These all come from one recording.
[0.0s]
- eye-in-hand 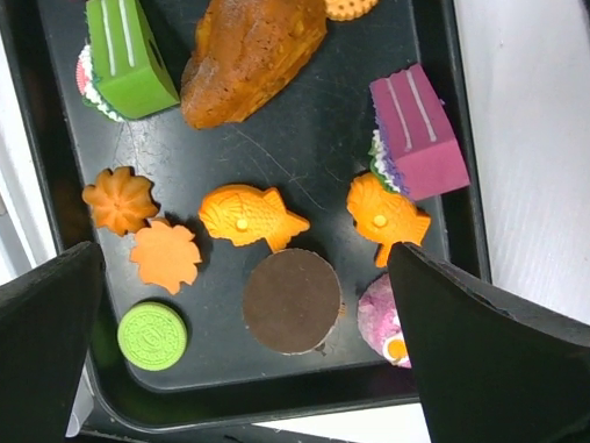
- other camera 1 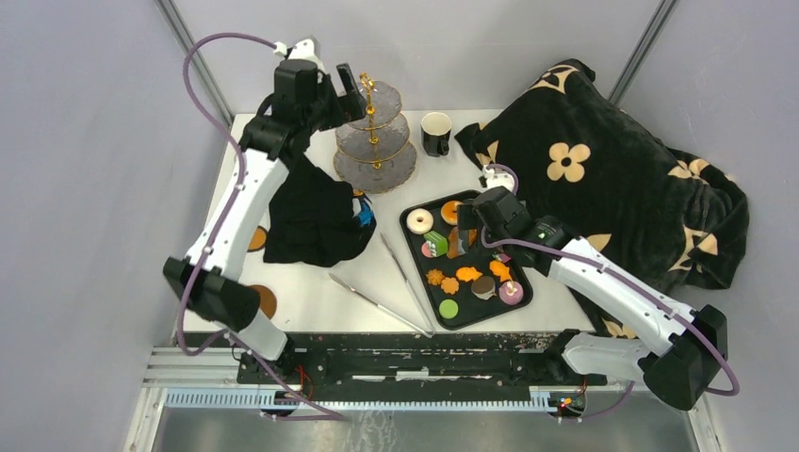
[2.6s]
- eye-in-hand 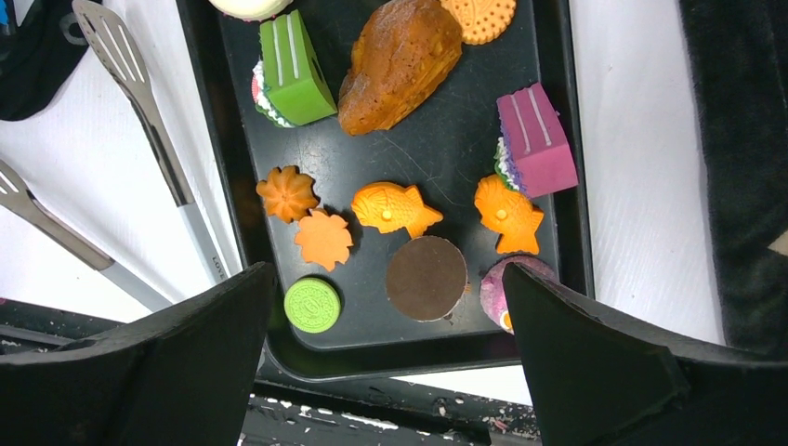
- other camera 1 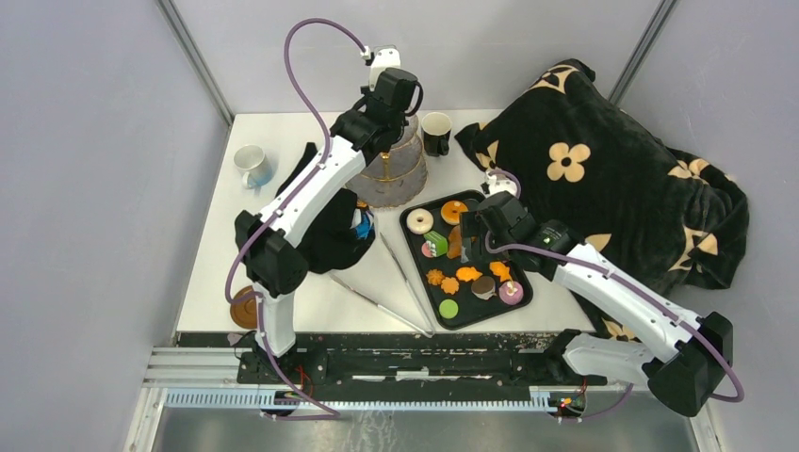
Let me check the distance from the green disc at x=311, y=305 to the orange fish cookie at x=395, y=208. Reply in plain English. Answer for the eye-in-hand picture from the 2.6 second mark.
The green disc at x=311, y=305 and the orange fish cookie at x=395, y=208 are 102 mm apart.
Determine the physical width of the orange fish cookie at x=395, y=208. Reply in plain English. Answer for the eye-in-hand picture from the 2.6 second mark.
A gripper closing on the orange fish cookie at x=395, y=208 needs an opening of about 33 mm.
